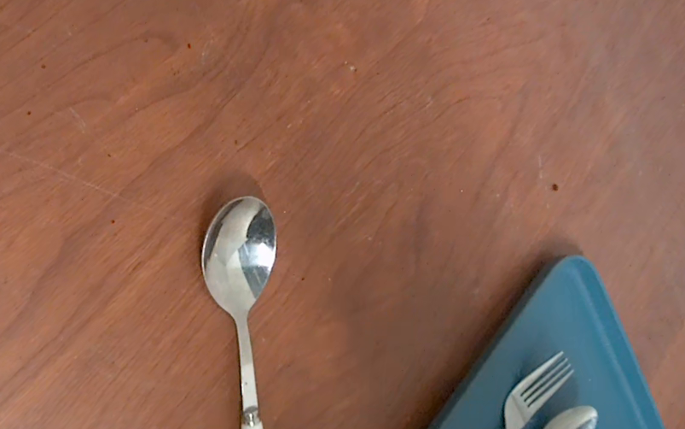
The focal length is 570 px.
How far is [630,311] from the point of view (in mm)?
486

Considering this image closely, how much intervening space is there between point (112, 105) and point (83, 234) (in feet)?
0.165

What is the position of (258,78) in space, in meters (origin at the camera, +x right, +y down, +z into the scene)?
(-0.041, -0.060, 0.263)

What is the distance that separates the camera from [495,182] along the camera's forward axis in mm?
377

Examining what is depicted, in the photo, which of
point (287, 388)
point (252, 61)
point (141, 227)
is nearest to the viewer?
point (141, 227)

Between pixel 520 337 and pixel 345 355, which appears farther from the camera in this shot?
pixel 520 337

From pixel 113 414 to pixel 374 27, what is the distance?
0.217 metres

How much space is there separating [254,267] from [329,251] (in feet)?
0.180

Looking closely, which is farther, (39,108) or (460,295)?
(460,295)

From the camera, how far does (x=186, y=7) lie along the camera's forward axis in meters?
0.238

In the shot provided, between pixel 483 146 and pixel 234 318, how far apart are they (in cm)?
19.0

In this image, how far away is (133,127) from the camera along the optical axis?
22.6cm

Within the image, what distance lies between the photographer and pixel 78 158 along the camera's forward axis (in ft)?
0.698

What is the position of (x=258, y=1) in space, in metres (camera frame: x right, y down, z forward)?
(-0.040, -0.093, 0.261)

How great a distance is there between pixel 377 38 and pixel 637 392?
0.330 meters

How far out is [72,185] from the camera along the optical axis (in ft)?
0.696

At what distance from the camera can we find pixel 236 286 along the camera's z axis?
0.818 feet

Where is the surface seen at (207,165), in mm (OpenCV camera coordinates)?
(-61, -20, 249)

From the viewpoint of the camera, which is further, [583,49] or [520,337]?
[583,49]

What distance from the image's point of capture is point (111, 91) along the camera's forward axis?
0.220 m

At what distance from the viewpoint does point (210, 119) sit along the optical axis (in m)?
0.248

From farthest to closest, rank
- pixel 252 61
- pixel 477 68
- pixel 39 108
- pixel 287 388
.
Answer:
pixel 477 68 → pixel 287 388 → pixel 252 61 → pixel 39 108

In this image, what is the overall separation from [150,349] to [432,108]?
0.652 ft
